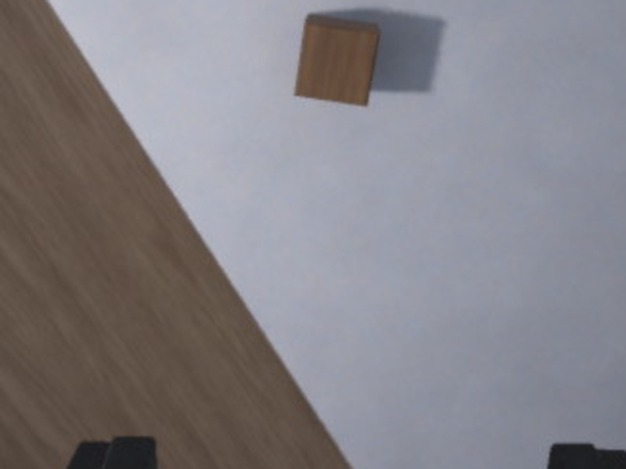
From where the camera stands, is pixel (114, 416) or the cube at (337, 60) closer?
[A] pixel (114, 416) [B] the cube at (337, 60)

B

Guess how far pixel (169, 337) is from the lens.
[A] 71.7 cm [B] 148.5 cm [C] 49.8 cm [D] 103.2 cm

B

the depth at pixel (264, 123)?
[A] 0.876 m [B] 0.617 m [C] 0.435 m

C

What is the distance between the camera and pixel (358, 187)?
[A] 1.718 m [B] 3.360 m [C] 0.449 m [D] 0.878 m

C

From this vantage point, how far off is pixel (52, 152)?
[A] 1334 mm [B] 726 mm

A

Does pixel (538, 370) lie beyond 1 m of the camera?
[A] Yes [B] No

B

